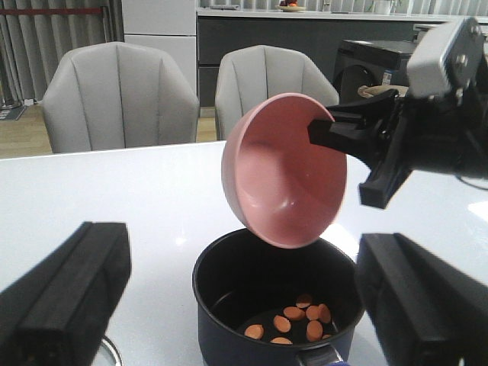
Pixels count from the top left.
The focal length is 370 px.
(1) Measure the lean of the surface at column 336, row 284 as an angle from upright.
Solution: 3°
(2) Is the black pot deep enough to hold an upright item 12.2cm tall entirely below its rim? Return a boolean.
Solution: false
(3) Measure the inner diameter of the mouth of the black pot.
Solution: 15.8cm
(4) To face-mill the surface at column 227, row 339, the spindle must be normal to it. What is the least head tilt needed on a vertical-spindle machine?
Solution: 83°
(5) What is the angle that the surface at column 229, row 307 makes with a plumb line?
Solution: 83°
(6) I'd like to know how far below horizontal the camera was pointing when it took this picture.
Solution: 27°
